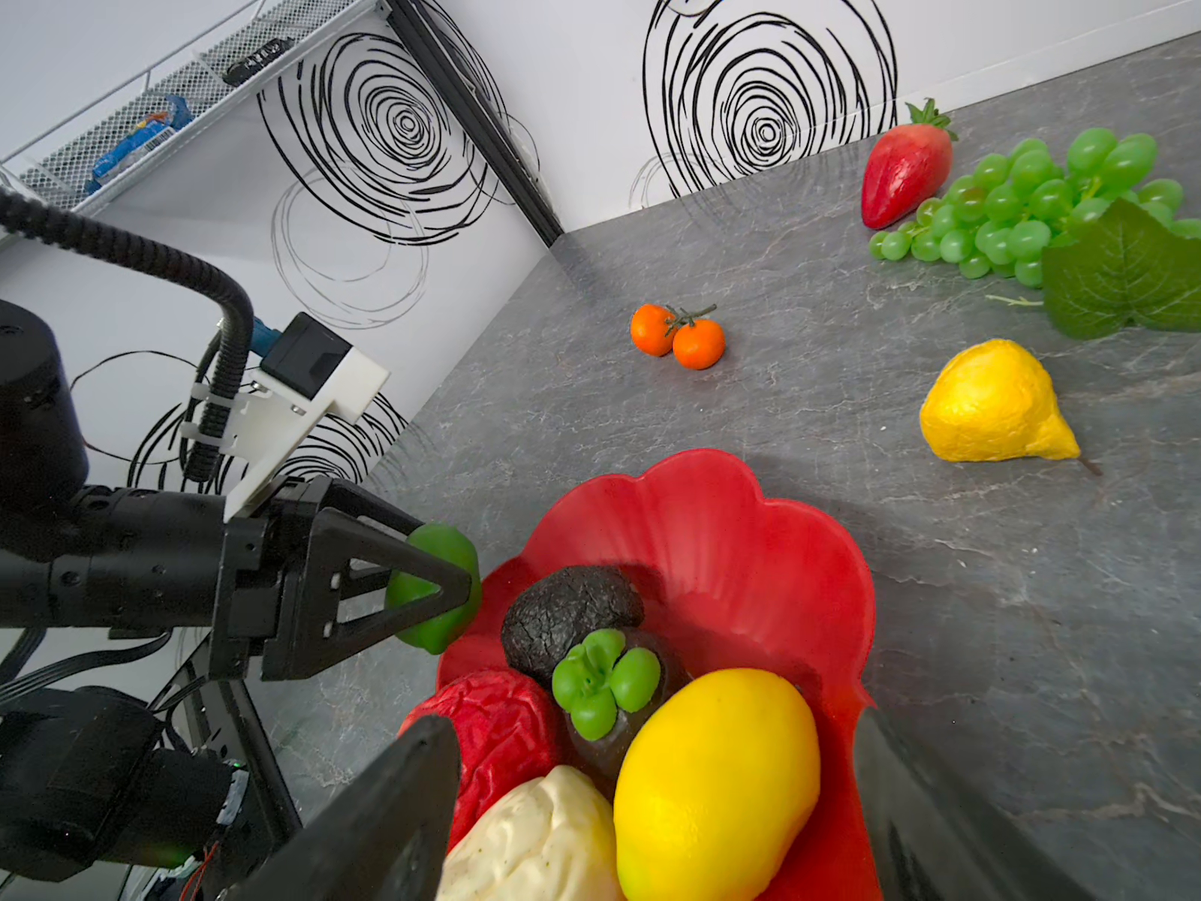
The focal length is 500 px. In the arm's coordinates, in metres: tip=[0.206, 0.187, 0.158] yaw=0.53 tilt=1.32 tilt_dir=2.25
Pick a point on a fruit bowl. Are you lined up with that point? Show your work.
Fruit bowl: at (747, 571)
Where the gripper would land if lowered straight down: (837, 850)
Gap right in the image ≈ -0.020 m
Gap up in the image ≈ 0.115 m
Image right, in the arm's axes = (cos(yaw), sin(yaw)) = (cos(0.53), sin(0.53)) = (0.863, 0.506)
Image up, in the arm's axes = (-sin(yaw), cos(yaw)) = (-0.506, 0.863)
Move = gap right · image right + gap up · image up = -0.020 · (0.863, 0.506) + 0.115 · (-0.506, 0.863) = (-0.075, 0.089) m
New position = tip + move = (0.206, 0.187) + (-0.075, 0.089) = (0.131, 0.276) m
Distance to move = √((-0.075)² + 0.089²) = 0.116 m
Lined up (within 0.02 m)? 0.116 ≥ 0.02, so no
